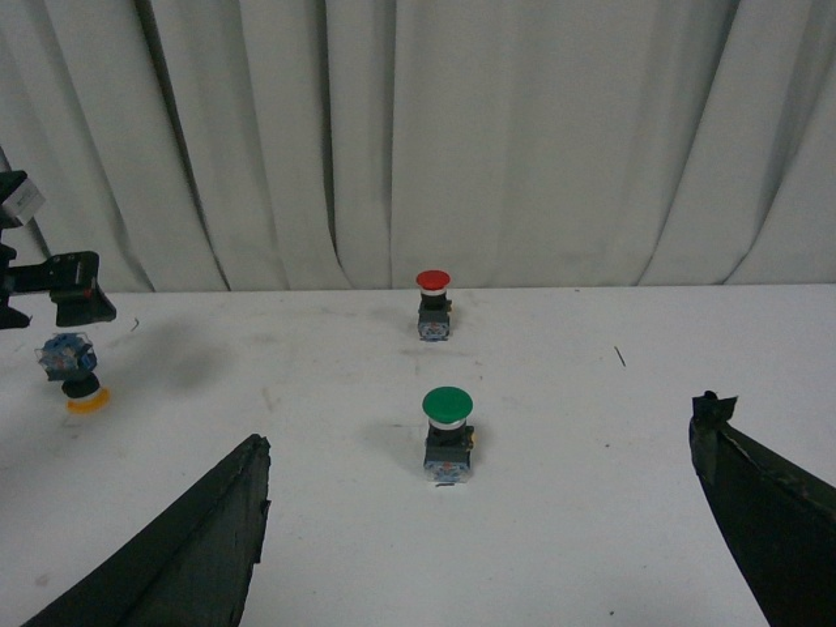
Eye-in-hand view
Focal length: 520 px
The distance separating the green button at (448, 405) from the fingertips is 294 mm.
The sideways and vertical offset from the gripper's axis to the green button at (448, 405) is 14 mm right and 182 mm down.
